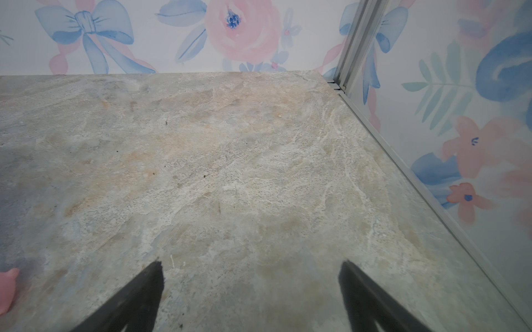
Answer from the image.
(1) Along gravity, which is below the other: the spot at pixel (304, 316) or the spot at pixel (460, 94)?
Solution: spot at pixel (304, 316)
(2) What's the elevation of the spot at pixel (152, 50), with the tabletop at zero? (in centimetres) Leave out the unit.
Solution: 3.3
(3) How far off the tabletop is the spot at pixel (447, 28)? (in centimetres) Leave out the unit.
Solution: 11.7
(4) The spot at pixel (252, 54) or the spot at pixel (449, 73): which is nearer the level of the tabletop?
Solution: spot at pixel (252, 54)
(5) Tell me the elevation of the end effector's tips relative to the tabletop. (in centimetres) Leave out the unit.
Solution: 7.4
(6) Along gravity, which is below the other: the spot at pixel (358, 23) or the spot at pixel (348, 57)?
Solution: spot at pixel (348, 57)
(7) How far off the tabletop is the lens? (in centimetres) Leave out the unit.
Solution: 17.8
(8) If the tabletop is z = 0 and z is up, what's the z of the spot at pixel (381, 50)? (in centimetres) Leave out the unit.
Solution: 6.0
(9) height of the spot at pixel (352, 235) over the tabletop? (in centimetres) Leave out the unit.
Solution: 0.0
